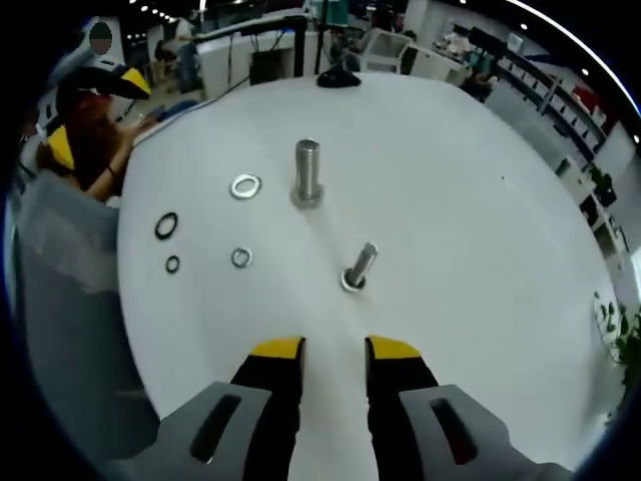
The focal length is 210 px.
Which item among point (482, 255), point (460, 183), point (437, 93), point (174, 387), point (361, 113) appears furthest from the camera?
point (437, 93)

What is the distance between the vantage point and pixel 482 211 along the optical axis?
234mm

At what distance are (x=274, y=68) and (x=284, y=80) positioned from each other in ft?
6.32

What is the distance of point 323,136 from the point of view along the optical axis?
0.893 ft

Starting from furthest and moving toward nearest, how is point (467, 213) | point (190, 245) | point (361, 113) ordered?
1. point (361, 113)
2. point (467, 213)
3. point (190, 245)

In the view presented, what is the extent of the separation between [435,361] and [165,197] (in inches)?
13.25

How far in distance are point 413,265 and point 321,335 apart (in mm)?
105

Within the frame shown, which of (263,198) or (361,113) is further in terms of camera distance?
(361,113)

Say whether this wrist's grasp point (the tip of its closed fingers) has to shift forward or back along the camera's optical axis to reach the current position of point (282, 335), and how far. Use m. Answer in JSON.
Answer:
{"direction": "forward", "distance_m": 0.024}

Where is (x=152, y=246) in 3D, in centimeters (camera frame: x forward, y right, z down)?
(17.2, -18.9, 0.1)

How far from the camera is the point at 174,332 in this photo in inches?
5.37

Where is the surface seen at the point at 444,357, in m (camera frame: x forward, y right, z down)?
(0.145, 0.101, 0.098)

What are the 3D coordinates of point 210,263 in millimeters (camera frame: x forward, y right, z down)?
(171, -106, 16)

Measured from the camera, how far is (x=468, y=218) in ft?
0.74

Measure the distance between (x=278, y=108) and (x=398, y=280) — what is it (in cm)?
33.6

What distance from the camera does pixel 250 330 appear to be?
0.485 feet

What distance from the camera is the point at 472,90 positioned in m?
2.31

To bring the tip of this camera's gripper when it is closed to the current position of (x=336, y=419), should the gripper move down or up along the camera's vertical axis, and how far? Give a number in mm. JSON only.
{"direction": "down", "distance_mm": 68}

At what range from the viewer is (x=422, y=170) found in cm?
25.6

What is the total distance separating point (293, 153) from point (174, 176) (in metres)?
0.17

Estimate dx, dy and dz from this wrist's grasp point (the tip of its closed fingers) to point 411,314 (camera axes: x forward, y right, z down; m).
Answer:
(0.038, 0.067, -0.003)

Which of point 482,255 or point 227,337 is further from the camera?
point 482,255

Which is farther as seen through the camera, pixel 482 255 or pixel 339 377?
pixel 482 255

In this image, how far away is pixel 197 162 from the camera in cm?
23.4

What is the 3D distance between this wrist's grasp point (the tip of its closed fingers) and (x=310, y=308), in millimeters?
42

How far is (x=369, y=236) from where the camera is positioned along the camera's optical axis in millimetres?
197

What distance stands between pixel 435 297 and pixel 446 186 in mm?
159
